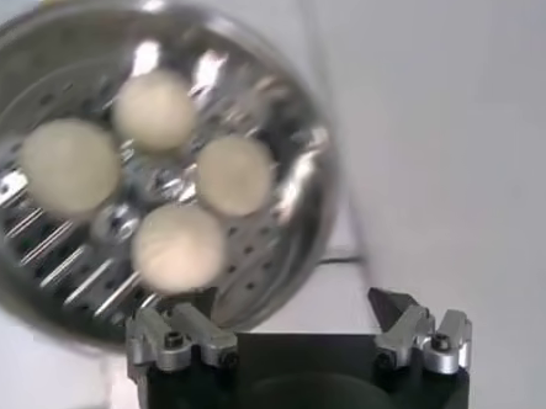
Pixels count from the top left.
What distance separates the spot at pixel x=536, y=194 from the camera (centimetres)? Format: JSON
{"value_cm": 68.5}
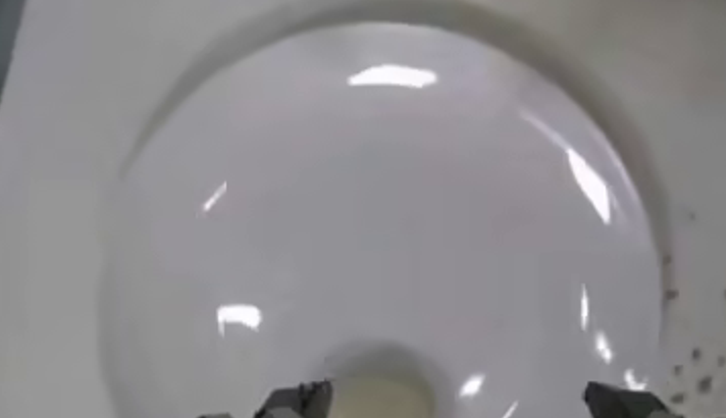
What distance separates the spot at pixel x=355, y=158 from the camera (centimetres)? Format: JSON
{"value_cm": 37.9}
